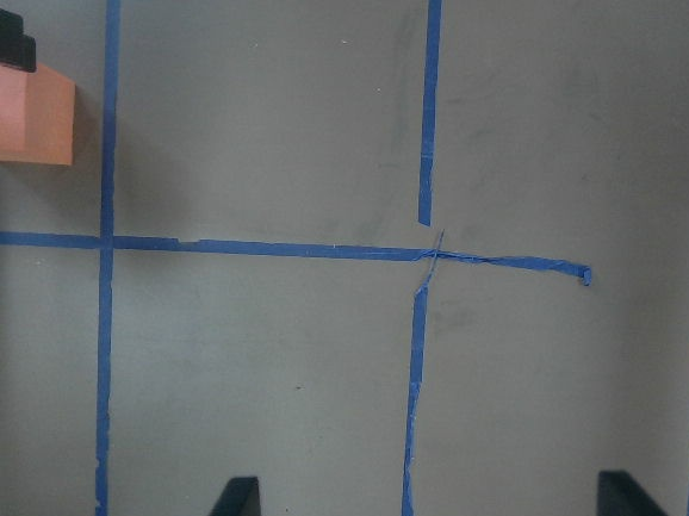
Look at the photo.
distance, fingertips to the orange block at (36, 100)	14.8 in
